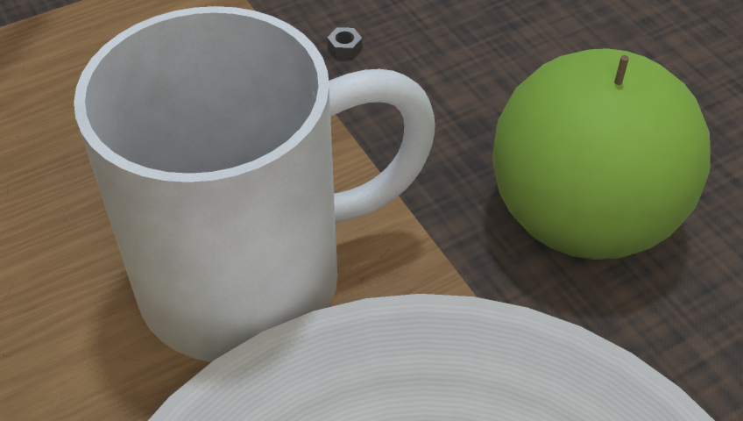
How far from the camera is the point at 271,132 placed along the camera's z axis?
0.325 m

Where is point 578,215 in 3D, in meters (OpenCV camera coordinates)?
(0.065, 0.002, 0.304)

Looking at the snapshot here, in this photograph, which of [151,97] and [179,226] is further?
[151,97]

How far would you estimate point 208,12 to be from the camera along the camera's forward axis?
11.39 inches

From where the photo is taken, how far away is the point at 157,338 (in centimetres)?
32.2

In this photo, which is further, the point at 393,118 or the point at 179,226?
the point at 393,118

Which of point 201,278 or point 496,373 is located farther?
point 496,373

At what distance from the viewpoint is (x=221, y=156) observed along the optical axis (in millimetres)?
338

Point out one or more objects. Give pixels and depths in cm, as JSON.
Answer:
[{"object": "nut", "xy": [344, 43], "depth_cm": 41.7}]

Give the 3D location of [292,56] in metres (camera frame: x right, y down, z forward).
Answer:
(-0.024, -0.046, 0.289)

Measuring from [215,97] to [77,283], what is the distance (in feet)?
0.274

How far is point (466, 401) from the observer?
298 mm

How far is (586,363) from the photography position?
0.971 ft

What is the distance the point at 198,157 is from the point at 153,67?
0.152 ft

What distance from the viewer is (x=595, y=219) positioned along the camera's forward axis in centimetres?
30.3

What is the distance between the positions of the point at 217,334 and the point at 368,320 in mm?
48

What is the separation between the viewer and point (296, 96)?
0.302 metres

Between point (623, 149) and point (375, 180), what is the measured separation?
0.083 metres
